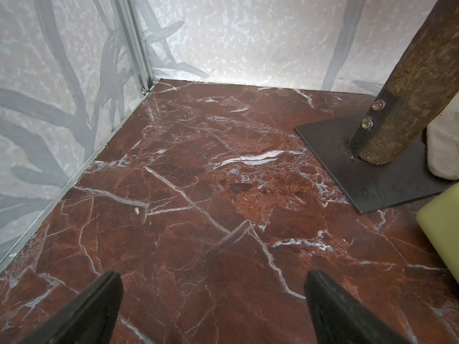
**Question:** I need to center on the dark base plate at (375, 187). Shift left or right? Reply in plain English.
**Answer:** To reach the dark base plate, the hand has to go right.

**Question:** how much further forward from fingertips to the dark base plate
[inches] Reply in plain English.
**Answer:** The dark base plate lies ahead of the gripper tips, along the gripper axis, by 4.9 inches.

